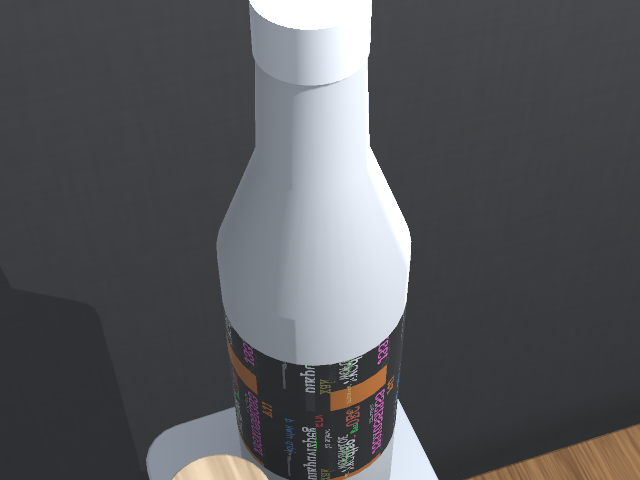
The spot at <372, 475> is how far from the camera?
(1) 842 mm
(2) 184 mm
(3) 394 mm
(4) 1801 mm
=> (3)
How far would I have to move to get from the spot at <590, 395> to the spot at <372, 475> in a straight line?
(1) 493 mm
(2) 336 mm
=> (2)
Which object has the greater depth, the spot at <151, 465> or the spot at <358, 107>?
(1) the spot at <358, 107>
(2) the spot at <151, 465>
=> (2)
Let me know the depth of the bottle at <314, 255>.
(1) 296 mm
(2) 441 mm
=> (1)
